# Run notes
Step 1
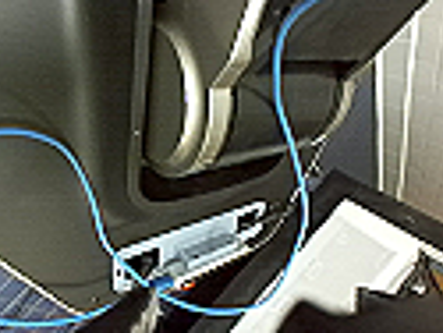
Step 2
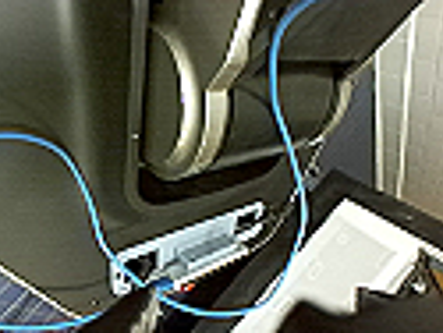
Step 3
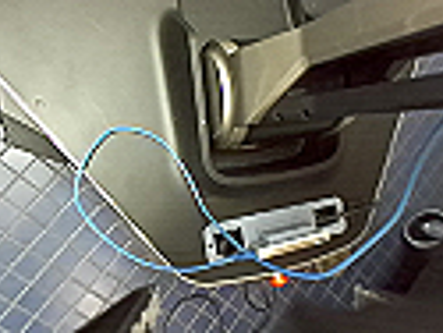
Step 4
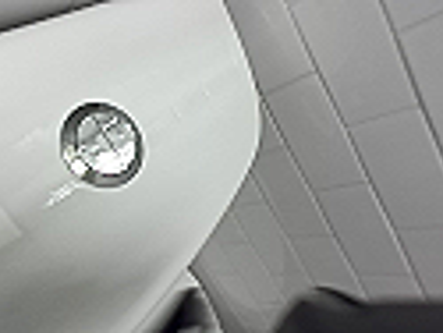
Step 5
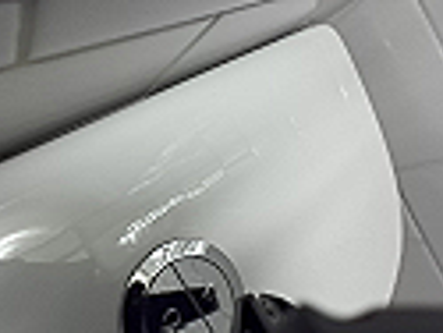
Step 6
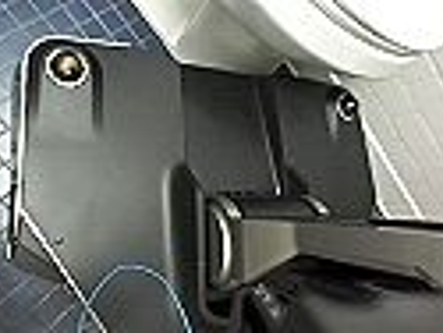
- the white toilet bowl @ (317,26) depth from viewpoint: 48 cm.
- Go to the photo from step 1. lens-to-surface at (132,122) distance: 23 cm.
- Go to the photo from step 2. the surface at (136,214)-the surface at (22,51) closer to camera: The surface at (22,51).
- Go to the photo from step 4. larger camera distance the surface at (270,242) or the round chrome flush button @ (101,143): The surface at (270,242).
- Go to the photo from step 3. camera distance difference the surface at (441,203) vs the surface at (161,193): 74 cm.
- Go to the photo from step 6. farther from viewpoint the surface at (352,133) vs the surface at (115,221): The surface at (352,133).
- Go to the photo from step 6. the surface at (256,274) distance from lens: 36 cm.
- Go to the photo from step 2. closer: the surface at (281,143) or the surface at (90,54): The surface at (90,54).
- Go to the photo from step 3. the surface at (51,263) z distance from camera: 64 cm.
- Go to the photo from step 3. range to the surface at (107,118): 36 cm.
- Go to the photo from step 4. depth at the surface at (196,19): 32 cm.
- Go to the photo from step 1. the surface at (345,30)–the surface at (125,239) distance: 25 cm.
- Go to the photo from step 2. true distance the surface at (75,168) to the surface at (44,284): 11 cm.
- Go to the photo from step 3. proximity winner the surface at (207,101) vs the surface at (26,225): The surface at (207,101).
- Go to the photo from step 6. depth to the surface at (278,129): 60 cm.
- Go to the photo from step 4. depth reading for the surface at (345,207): 42 cm.
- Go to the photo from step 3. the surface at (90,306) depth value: 67 cm.
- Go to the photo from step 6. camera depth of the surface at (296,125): 62 cm.
